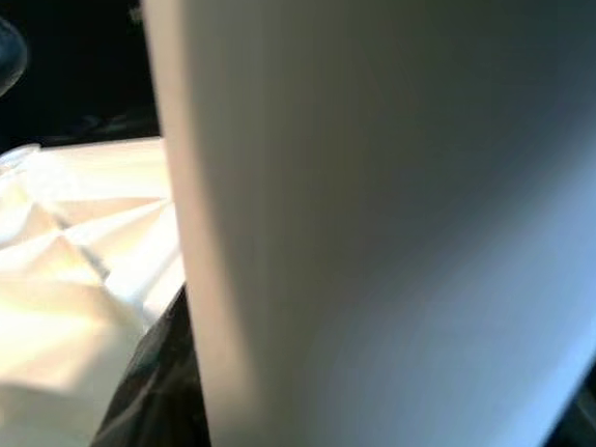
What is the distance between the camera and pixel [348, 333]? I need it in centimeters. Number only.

5.7

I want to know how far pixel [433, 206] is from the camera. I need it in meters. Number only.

0.051

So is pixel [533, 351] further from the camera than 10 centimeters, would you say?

no

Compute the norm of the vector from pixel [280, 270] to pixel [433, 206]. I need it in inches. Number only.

0.8

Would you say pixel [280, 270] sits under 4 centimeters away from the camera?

no

